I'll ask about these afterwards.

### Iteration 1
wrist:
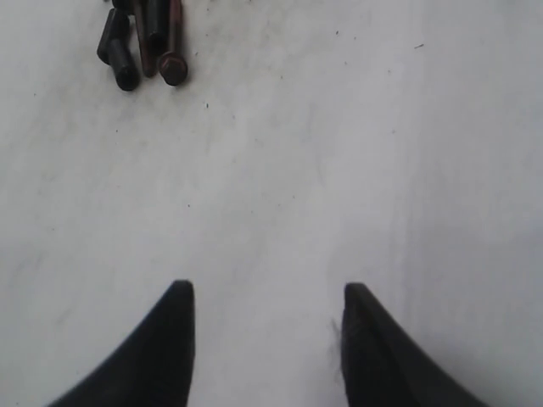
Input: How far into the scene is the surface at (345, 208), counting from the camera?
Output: About 18.4 centimetres

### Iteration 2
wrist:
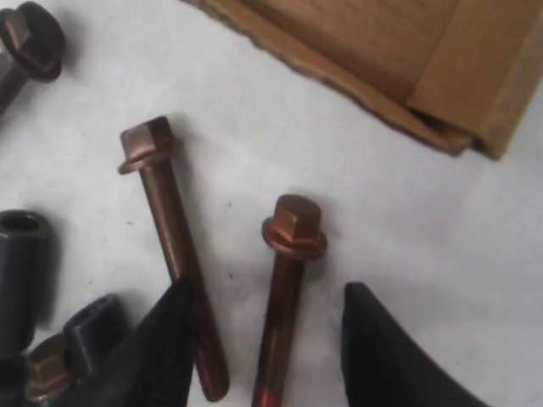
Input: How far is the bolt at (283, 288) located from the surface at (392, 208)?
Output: About 3.9 centimetres
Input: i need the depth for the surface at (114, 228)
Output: About 14.0 centimetres
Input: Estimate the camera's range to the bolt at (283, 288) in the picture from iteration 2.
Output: About 12.3 centimetres
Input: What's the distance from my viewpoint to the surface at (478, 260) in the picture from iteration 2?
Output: About 12.2 centimetres
